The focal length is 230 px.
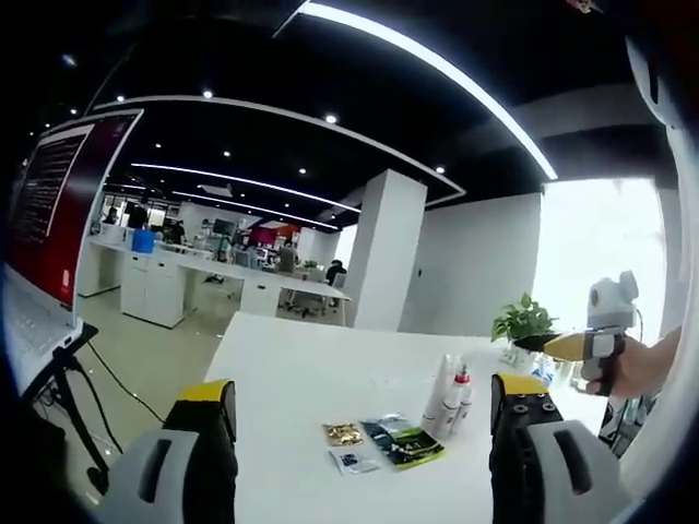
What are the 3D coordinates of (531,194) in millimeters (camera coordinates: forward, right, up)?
(2240, 2220, 1067)

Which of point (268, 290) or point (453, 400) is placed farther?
point (268, 290)

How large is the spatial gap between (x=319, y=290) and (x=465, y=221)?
2441 mm

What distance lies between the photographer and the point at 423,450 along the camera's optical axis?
0.324 metres

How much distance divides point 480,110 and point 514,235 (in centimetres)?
159.5

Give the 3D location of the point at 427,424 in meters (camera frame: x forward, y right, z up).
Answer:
(0.395, 0.141, -0.305)

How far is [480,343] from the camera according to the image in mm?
1391

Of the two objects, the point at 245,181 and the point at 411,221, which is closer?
the point at 411,221

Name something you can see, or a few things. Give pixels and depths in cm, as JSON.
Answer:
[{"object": "small pale packet", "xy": [356, 463], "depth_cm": 28.1}, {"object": "white bottles", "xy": [447, 399], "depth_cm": 38.1}, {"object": "dark green sachet", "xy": [402, 442], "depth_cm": 34.5}, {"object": "gold packet", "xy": [344, 433], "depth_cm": 35.7}, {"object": "long white table", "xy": [295, 377], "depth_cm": 53.9}]

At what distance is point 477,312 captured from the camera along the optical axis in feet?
8.953

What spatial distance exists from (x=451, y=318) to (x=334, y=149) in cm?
304.8

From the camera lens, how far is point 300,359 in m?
0.661

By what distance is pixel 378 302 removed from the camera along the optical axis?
10.017 feet

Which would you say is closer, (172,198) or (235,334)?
(235,334)

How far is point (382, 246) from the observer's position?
9.805 ft

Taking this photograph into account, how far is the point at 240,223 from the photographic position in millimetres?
5235

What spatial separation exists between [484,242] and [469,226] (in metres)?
0.433

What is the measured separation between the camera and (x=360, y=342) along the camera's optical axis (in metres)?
0.991
